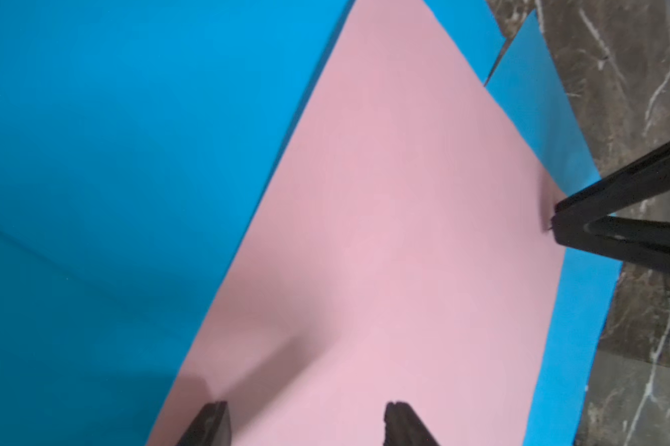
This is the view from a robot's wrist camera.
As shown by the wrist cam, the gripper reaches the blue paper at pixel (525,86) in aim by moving up.
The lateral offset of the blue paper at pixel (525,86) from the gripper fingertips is 11.9 centimetres to the right.
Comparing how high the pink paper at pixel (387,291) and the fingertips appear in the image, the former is higher.
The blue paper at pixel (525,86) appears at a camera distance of 18.2 centimetres.
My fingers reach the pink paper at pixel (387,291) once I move 3.2 centimetres to the right, 0.8 centimetres up and 4.4 centimetres forward.
